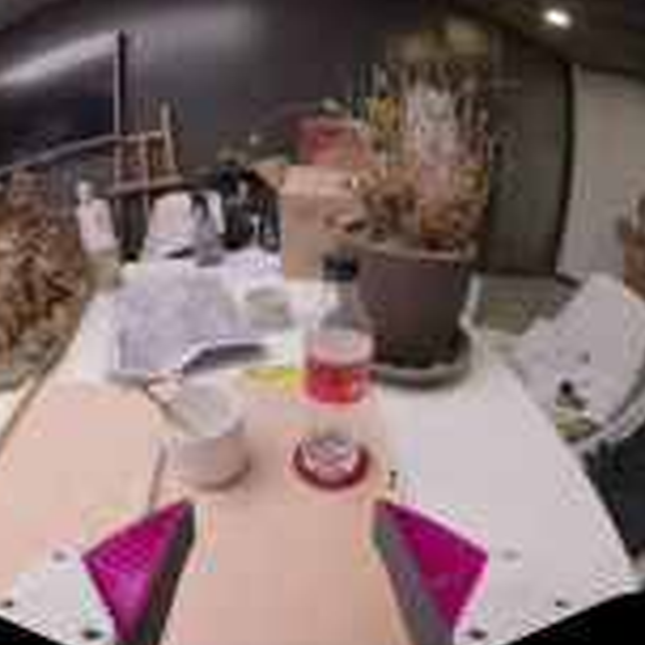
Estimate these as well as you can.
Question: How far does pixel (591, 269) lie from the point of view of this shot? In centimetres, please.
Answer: 314.0 centimetres

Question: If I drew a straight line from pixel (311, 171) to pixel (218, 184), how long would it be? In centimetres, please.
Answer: 165.4 centimetres

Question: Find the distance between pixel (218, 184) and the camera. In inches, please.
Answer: 88.9 inches

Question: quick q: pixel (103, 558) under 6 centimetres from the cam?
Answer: No

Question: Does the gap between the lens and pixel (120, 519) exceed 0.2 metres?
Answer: Yes

